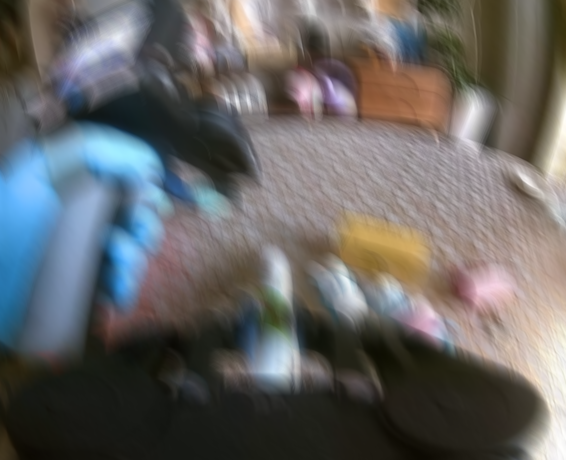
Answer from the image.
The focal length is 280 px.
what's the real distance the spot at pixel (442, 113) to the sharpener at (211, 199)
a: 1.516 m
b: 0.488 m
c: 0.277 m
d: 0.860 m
a
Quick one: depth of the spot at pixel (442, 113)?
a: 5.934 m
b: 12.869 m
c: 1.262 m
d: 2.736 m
c
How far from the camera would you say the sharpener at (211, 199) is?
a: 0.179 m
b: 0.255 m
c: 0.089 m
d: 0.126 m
b
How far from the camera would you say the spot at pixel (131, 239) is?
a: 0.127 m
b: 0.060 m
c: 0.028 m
a
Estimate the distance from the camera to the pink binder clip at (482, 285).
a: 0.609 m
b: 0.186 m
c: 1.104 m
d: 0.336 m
b
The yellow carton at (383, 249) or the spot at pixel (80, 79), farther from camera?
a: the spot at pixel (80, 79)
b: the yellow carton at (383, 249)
b
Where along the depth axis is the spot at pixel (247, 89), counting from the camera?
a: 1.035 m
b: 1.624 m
b
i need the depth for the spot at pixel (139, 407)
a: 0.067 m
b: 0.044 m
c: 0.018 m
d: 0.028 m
b
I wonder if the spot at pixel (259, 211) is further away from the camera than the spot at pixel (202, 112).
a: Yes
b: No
a
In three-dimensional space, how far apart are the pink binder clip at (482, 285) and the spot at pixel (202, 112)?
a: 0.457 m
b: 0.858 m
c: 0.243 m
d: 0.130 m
c
